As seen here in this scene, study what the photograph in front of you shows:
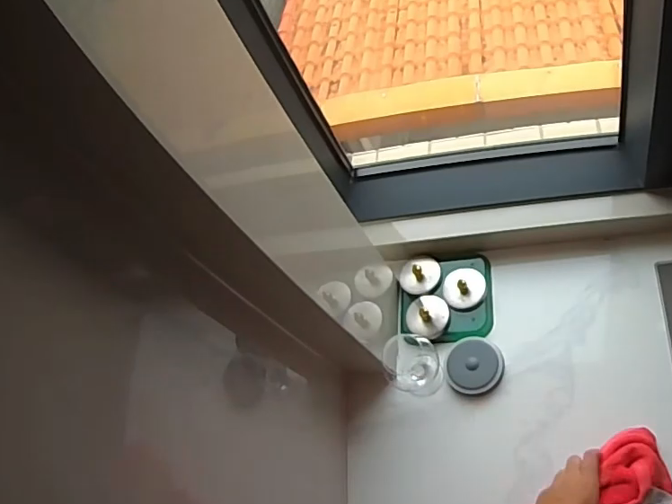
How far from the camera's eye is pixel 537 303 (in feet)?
2.637

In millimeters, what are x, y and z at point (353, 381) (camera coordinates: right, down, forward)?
(22, 199, 847)

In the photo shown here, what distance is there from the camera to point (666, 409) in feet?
2.129

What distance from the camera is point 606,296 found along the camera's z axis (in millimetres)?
764

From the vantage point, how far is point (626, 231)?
0.772 m

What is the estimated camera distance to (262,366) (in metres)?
0.900

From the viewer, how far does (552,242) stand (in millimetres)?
823

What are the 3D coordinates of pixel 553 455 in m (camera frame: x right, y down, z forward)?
(0.290, 0.290, 0.692)

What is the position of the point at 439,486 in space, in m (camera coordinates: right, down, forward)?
(0.133, 0.339, 0.740)

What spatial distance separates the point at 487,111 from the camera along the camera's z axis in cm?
421.4

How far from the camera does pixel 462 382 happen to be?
78.4 centimetres

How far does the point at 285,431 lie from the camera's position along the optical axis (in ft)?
2.824
